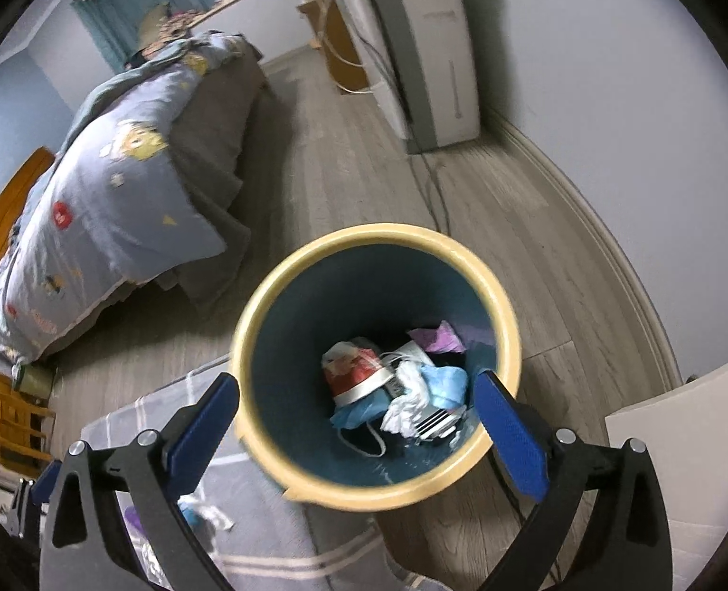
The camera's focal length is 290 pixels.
Q1. What's the distance to the bed seen at (137, 176) from the camera position? Give it in cm.
A1. 36.0 centimetres

Q2. Is the distance from the camera to pixel (166, 150) smaller than the distance from the camera to pixel (247, 255)? Reply YES or NO.
A2. YES

Q3. Is pixel (545, 368) or is pixel (187, 89) the farther one from the camera?
A3. pixel (187, 89)

Q4. does pixel (392, 63) sit closer to the lens than pixel (366, 154) does
Reply YES or NO.
A4. YES

Q5. From this vantage point, how far off is pixel (137, 301)? Give it in cm.
A5. 81.6 centimetres

Q6. How distant is the bed seen at (137, 176) from pixel (166, 150)? Give it in cm.
A6. 7.0 centimetres

